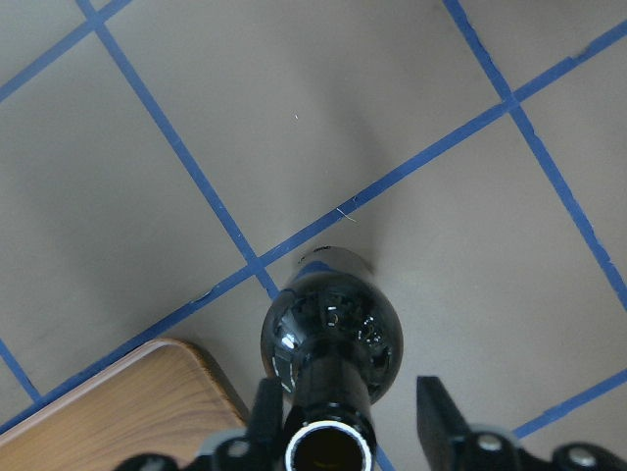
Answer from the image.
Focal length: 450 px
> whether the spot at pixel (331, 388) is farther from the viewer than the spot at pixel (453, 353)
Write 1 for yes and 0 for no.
0
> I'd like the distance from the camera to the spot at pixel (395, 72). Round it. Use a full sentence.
The spot at pixel (395, 72) lies at roughly 36 centimetres from the camera.
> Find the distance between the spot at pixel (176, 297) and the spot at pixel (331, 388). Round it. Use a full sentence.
In the real scene, the spot at pixel (176, 297) and the spot at pixel (331, 388) are separated by 26 centimetres, point to point.
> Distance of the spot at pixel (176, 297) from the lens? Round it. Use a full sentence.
The distance from the camera to the spot at pixel (176, 297) comes out to 39 centimetres.
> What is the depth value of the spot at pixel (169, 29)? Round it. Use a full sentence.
Relative to the camera, the spot at pixel (169, 29) sits at a depth of 37 centimetres.
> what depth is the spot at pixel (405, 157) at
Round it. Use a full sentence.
The depth of the spot at pixel (405, 157) is 36 centimetres.
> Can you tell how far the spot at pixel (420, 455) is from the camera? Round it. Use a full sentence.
Relative to the camera, the spot at pixel (420, 455) sits at a depth of 39 centimetres.
